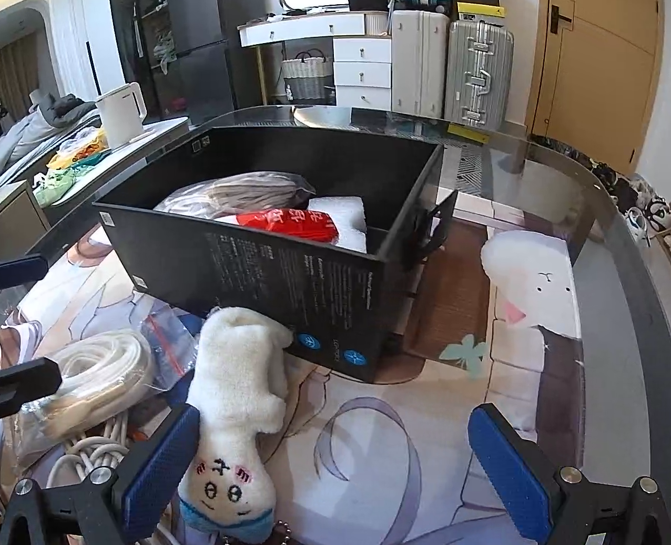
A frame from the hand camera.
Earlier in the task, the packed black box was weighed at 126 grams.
**Question:** nearer the camera? the white plush toy at <236, 389> or the small zip bag at <168, 336>
**Answer:** white plush toy

**Question:** Which has the lower depth value, the spot at <253, 111> or the black box at <267, 268>?
**Answer:** black box at <267, 268>

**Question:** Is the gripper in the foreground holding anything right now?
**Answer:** No, its blue-padded jaws are open with nothing gripped between them.

**Question:** From where this photo was taken, how far away is the spot at <127, 319>, in meters?
**Answer:** 0.179

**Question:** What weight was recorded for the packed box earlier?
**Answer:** The recorded weight was 126 grams.

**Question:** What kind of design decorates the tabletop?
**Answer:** Pastel cartoon-style illustrations

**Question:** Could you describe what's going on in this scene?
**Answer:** An open black box with a few packaged items inside sits on a table with a cartoon-patterned surface, beside a white plush toy and some white cables. Gripper jaws reach in from the bottom of the view. Behind the table is a room with suitcases, a white desk with drawers and a wooden door.

